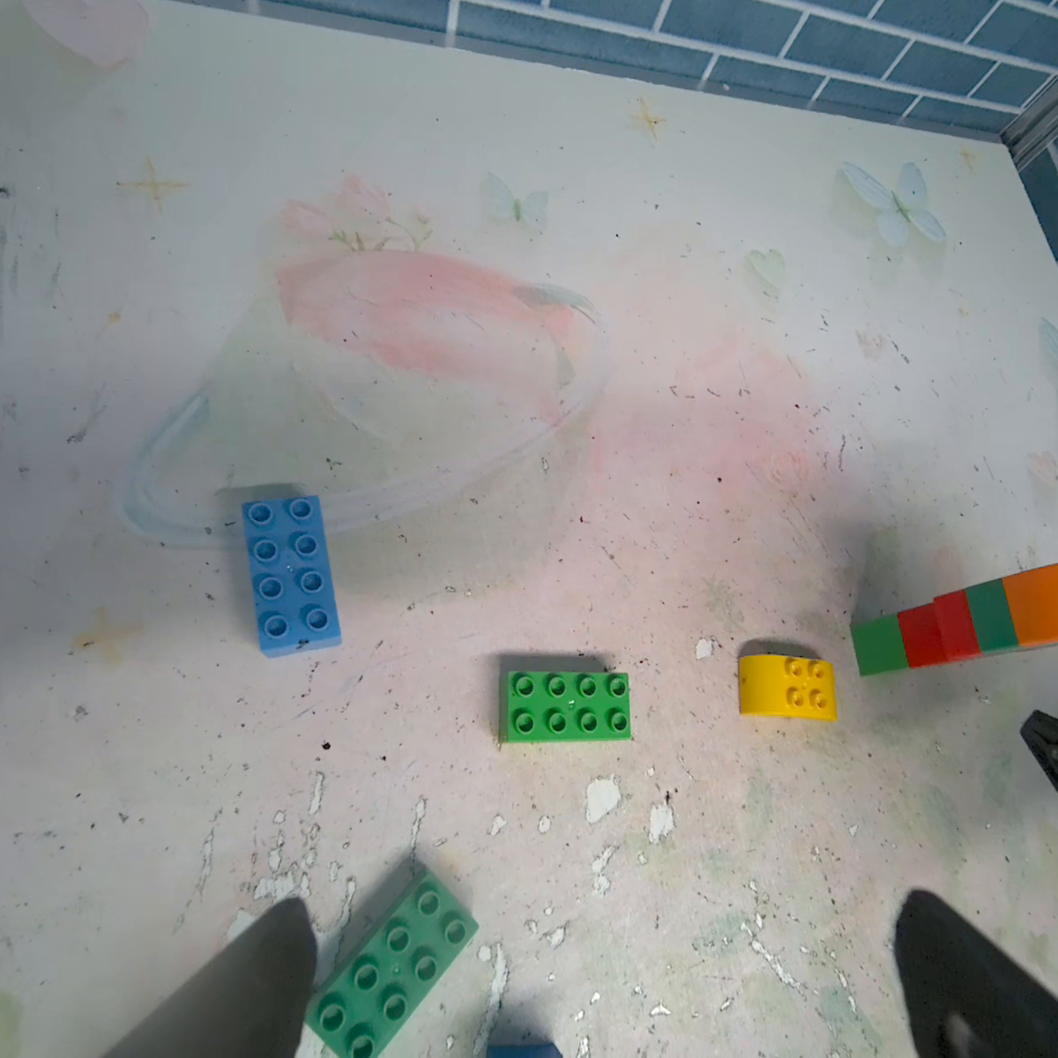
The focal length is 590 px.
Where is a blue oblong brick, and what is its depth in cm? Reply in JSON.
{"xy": [289, 577], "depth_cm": 26.1}
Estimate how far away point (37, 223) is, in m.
0.28
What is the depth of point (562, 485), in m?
0.34
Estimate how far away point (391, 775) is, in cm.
27.3
